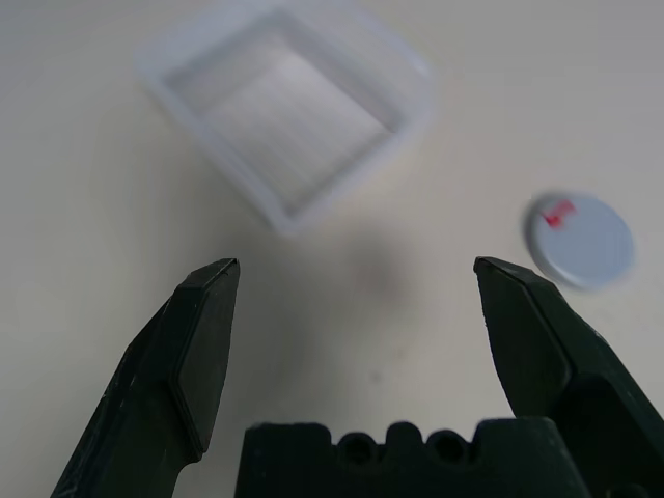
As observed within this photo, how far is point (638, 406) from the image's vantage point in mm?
68

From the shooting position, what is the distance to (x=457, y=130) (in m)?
0.229

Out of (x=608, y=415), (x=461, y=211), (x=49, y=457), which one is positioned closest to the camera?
(x=608, y=415)

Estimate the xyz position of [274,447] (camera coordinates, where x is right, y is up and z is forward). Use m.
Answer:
(-0.008, -0.030, 0.061)

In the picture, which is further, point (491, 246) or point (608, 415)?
point (491, 246)

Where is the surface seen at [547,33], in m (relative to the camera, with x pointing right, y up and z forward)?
(0.143, 0.138, 0.261)

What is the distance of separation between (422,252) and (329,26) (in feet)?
0.522

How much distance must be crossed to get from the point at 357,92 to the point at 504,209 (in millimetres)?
104

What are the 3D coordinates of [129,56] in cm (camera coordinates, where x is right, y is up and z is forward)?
(-11.7, 11.4, 24.2)

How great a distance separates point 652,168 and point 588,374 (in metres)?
0.209

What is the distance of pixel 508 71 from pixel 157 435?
0.265 meters

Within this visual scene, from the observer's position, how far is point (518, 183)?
0.215 m

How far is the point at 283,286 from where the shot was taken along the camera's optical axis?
0.189m

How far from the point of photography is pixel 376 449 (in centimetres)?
6.2

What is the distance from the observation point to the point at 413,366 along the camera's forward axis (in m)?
0.176

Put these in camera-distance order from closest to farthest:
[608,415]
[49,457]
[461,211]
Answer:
[608,415] → [49,457] → [461,211]

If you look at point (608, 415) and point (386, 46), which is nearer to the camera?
point (608, 415)

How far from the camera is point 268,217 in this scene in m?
0.202

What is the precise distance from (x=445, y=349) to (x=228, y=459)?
0.100 meters

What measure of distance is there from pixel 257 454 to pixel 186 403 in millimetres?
26

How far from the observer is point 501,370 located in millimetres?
105

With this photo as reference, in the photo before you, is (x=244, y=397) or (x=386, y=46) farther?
(x=386, y=46)

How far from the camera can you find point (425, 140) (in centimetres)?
22.5
